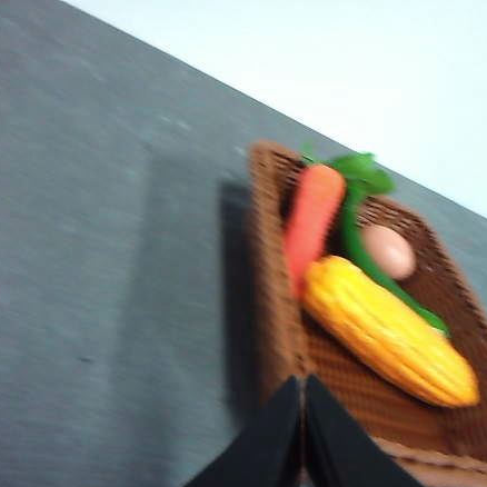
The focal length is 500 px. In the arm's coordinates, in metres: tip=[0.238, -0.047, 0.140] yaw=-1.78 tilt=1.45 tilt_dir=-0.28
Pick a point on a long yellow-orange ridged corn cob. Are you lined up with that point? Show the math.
Long yellow-orange ridged corn cob: pixel (389, 329)
Where the gripper would land, going straight down: below the image
Gap right in the image ≈ 0.095 m
Gap up in the image ≈ 0.162 m
Image right, in the arm's axes = (cos(yaw), sin(yaw)) = (cos(-1.78), sin(-1.78)) = (-0.208, -0.978)
Image up, in the arm's axes = (-sin(yaw), cos(yaw)) = (0.978, -0.208)
Move = gap right × image right + gap up × image up = 0.095 × (-0.208, -0.978) + 0.162 × (0.978, -0.208) = (0.139, -0.127) m
Target = tip + move = (0.238, -0.047) + (0.139, -0.127) = (0.377, -0.174) m
Distance to move = √(0.139² + (-0.127)²) = 0.188 m
Lined up (within 0.02 m)? 0.188 ≥ 0.02, so no
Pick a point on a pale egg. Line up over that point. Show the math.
Pale egg: pixel (389, 250)
Where the gripper would land, going straight down: below the image
Gap right in the image ≈ 0.119 m
Gap up in the image ≈ 0.294 m
Image right, in the arm's axes = (cos(yaw), sin(yaw)) = (cos(-1.78), sin(-1.78)) = (-0.208, -0.978)
Image up, in the arm's axes = (-sin(yaw), cos(yaw)) = (0.978, -0.208)
Move = gap right × image right + gap up × image up = 0.119 × (-0.208, -0.978) + 0.294 × (0.978, -0.208) = (0.263, -0.178) m
Target = tip + move = (0.238, -0.047) + (0.263, -0.178) = (0.501, -0.225) m
Distance to move = √(0.263² + (-0.178)²) = 0.318 m
Lined up before the move (within 0.02 m)? 0.318 ≥ 0.02, so no
